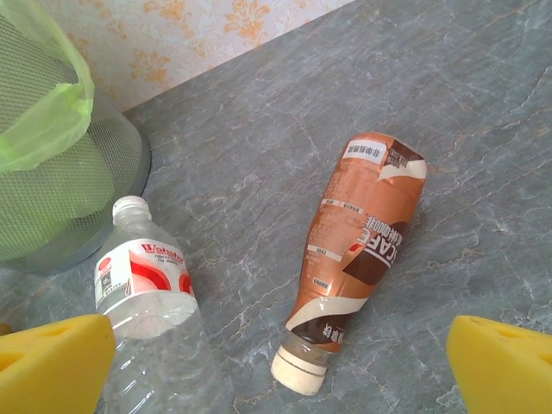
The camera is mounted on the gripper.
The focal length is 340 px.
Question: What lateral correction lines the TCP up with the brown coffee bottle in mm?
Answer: Right by 48mm

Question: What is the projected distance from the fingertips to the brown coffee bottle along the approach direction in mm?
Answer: 94mm

